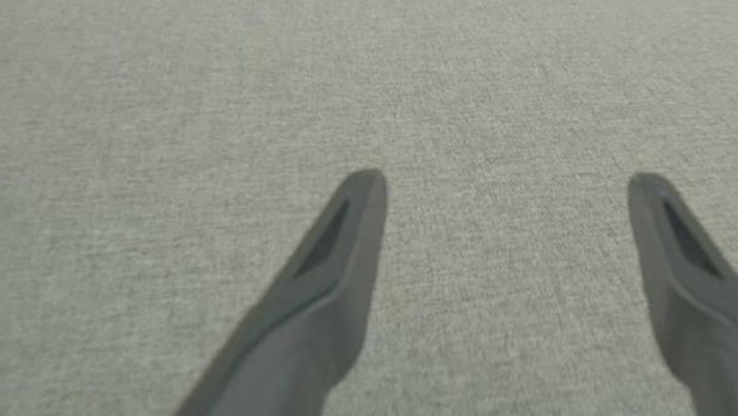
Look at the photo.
(1) Between the spot at [84, 98] and the spot at [160, 314], what's closest to the camera? Tell me briefly.
Solution: the spot at [160, 314]
(2) Between the spot at [478, 190] and the spot at [414, 331], what's closest to the camera? Tell me briefly.
Solution: the spot at [414, 331]
(3) Between the spot at [450, 379] and the spot at [249, 412], what's closest to the camera? Tell me briefly.
Solution: the spot at [249, 412]
(4) camera to the spot at [279, 172] distance pls
Tell me briefly.
Solution: Looks like 198 millimetres.
(5) What is the true 3D distance from the spot at [450, 379] to the spot at [478, 190]? Tell me briefly.
Solution: Roughly 62 millimetres.
